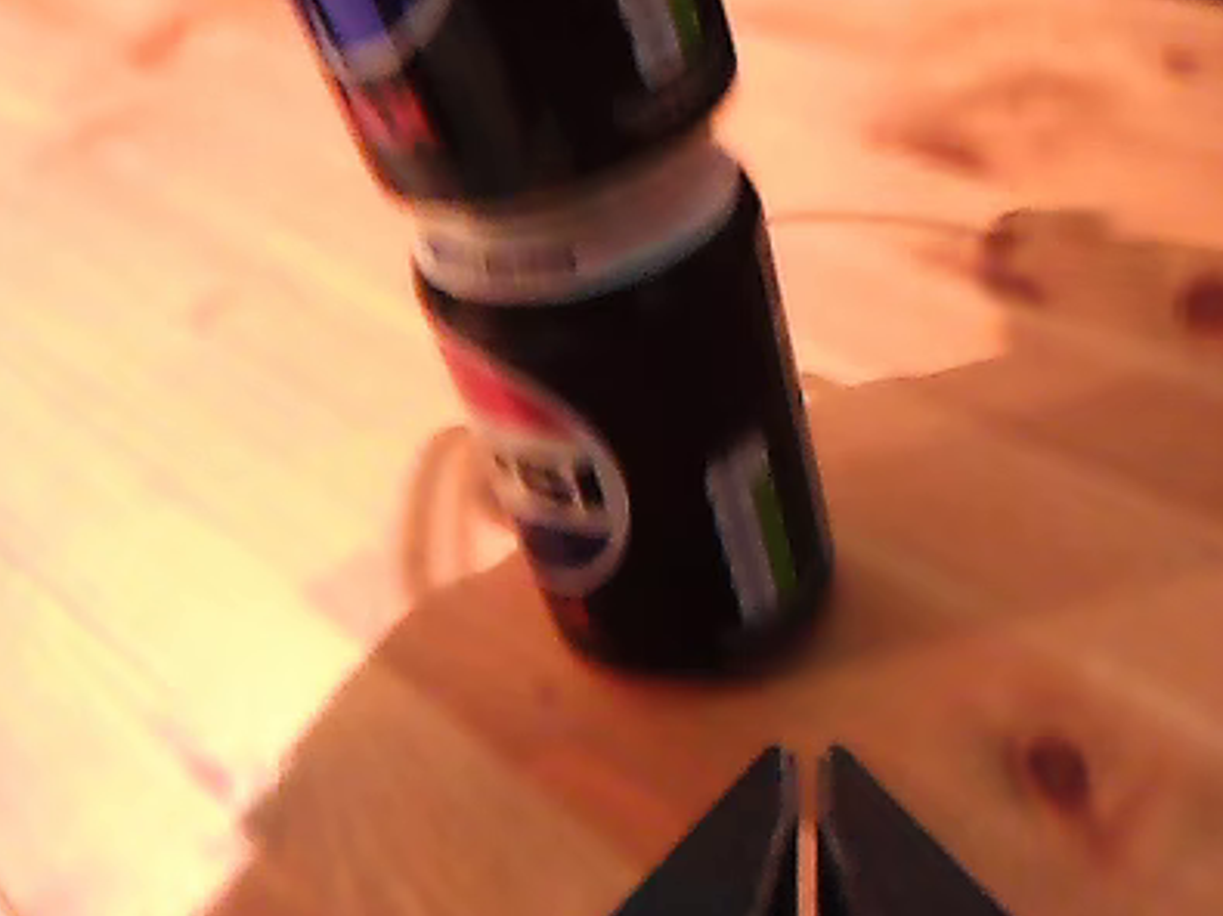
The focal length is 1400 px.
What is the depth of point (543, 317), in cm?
23.5
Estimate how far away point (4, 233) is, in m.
0.524
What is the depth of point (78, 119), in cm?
59.4
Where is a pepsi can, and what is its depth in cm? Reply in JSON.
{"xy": [614, 341], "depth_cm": 23.8}
